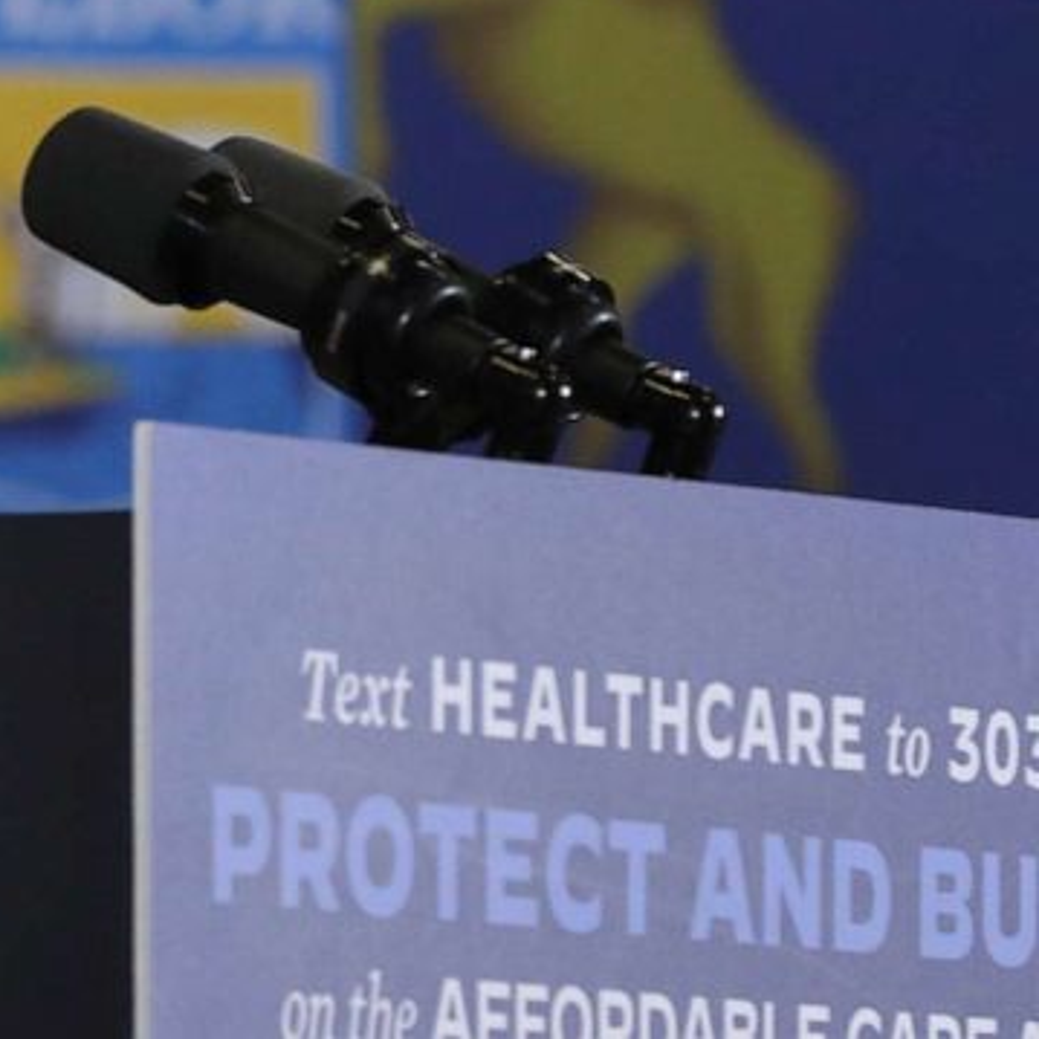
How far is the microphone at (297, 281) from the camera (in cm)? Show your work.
Edges: (50, 127), (565, 426)
Physical span across the line of sight ≈ 15.3 cm
Span in pixels = √((565 − 50)² + (426 − 127)²) = 596 px
Focal length ≈ 12980 px
Distance = focal length × physical span ÷ span in pixels = 12980 × 15.3 ÷ 596 = 333.2 cm
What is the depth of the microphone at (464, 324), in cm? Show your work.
Edges: (230, 256), (718, 445)
Physical span across the line of sight ≈ 13.4 cm
Span in pixels = √((718 − 230)² + (445 − 256)²) = 523 px
Distance = focal length × physical span ÷ span in pixels = 12980 × 13.4 ÷ 523 = 332.6 cm
